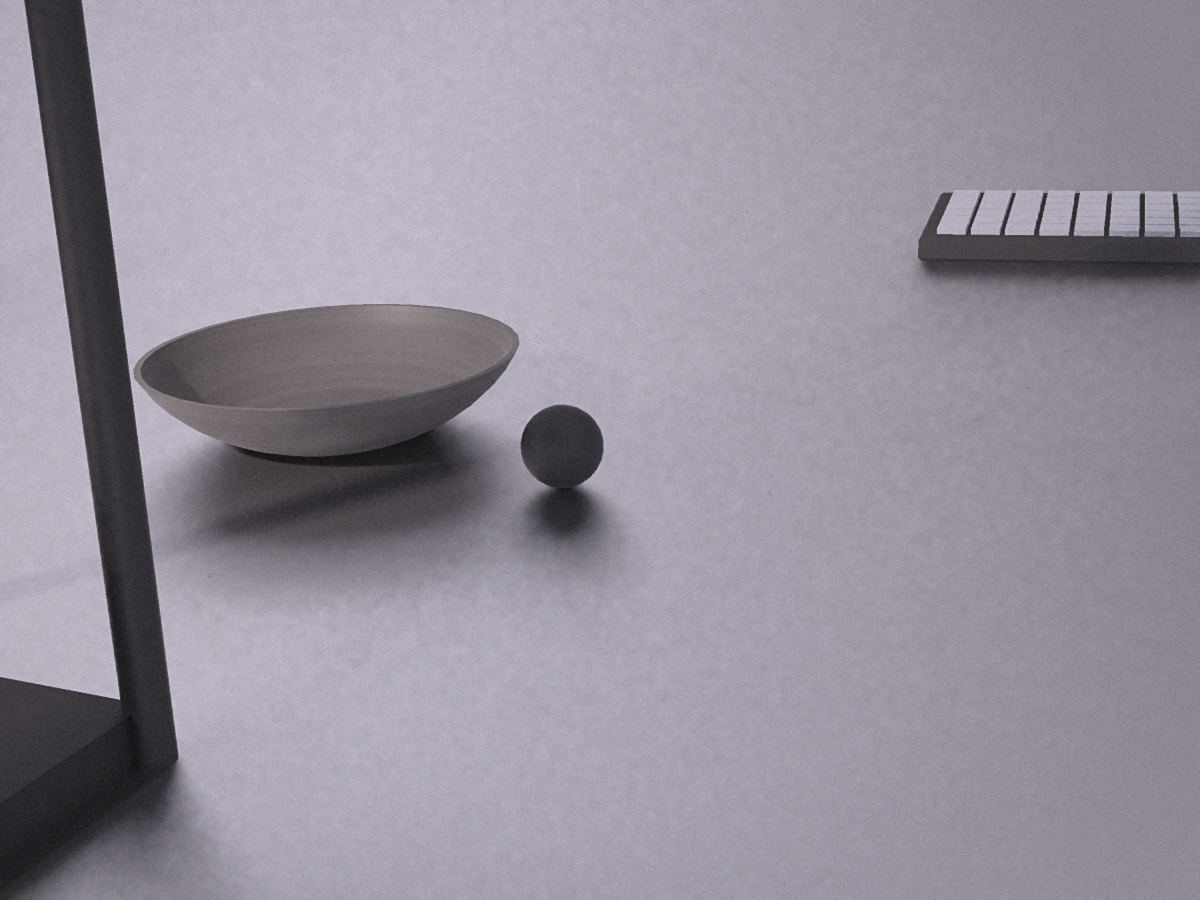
Next: depth of the surface at <129, 298> minus depth of the bowl at pixel <328, 375>. Use a full sentence. Depth-wise, the surface at <129, 298> exceeds the bowl at pixel <328, 375> by 20.0 centimeters.
How much distance separates the camera from the ball at pixel <562, 446>? Use a full sentence. The range from the camera to the ball at pixel <562, 446> is 75.4 centimeters.
Distance of the surface at <120, 577> from the lens? Use a full sentence. The camera depth at the surface at <120, 577> is 54.2 centimeters.
What's the depth to the surface at <953, 208>? Use a full sentence. The camera is separated from the surface at <953, 208> by 115.9 centimeters.
